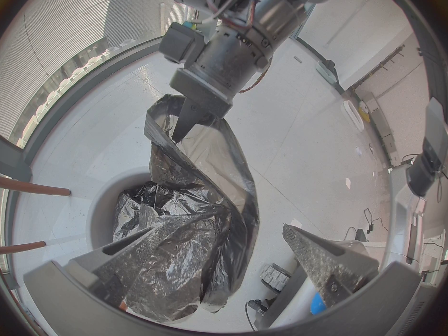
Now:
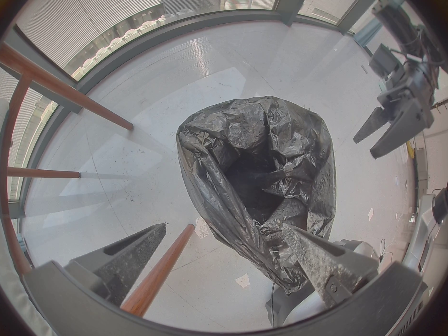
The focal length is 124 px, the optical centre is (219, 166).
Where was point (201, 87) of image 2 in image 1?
[119, 134]
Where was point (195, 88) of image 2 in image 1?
[114, 136]
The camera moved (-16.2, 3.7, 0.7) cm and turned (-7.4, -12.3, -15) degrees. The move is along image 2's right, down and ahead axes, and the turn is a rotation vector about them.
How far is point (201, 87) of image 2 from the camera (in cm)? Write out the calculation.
Match in image 1: (119, 134)
Lens distortion: too large to triangulate
Depth ≈ 38.6 cm
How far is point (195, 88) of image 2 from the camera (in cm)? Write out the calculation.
Match in image 1: (114, 136)
Lens distortion: too large to triangulate
Depth ≈ 38.4 cm
